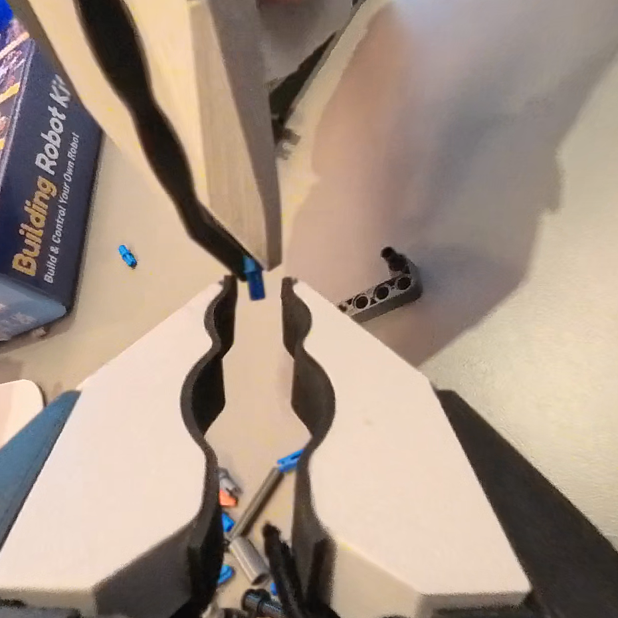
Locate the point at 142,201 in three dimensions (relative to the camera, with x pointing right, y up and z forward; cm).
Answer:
(-9.9, 6.1, 30.7)

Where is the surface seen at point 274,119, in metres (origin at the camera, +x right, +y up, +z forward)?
(-0.019, 0.084, 0.248)

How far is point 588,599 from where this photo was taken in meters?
0.064

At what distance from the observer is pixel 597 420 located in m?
0.148

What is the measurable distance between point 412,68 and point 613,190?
0.326ft

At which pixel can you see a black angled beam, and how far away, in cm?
(381, 292), 19.2 cm

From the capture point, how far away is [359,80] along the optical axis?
0.245 metres

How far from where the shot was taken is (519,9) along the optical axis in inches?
8.34

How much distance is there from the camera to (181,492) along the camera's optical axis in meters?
0.073

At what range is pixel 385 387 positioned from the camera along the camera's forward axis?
97 mm

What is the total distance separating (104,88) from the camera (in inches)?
5.22

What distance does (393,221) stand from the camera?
207 mm
